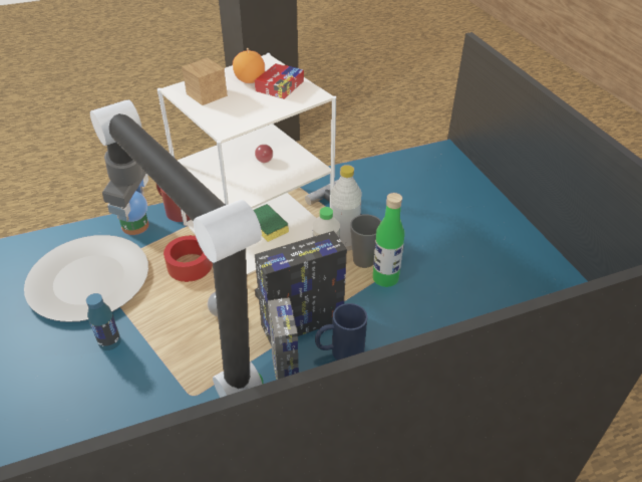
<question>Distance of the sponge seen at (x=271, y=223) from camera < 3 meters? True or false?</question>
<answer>true</answer>
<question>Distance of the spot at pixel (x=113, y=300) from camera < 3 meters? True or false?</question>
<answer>true</answer>
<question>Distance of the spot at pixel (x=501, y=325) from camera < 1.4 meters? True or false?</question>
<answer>true</answer>
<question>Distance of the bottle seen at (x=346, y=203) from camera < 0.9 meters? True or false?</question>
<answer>false</answer>
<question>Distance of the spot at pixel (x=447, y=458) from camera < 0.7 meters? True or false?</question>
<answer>false</answer>
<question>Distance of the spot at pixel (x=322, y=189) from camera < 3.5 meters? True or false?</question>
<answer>true</answer>
